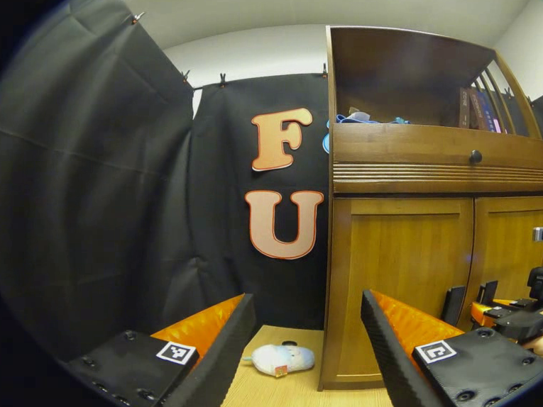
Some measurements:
What's the distance from my viewpoint to the shoe cabinet at <436, 162>? Use cm. Answer in JSON.
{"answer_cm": 33.5}
Between the small white toy at <282, 359> and the shoe cabinet at <436, 162>, what's the distance? Use cm. Answer in JSON.
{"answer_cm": 70.7}
How far is point <324, 150> from me, looking through this camera? Use cm. Answer in JSON.
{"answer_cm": 91.7}
Please report the distance between the lens and the small white toy at <282, 359>. Use cm. Answer in JSON.
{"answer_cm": 52.5}
distance camera point <334, 178>
Use cm. Answer in JSON.
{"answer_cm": 39.5}
From where this photo was taken, how far away is point <320, 86>? Use cm. Answer in JSON.
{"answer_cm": 99.5}
point <455, 139> further from lens than point <223, 137>
Answer in JSON.
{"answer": false}
Please report the distance between the lens and point <435, 300>. Use cm. Answer in JSON.
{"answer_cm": 32.3}
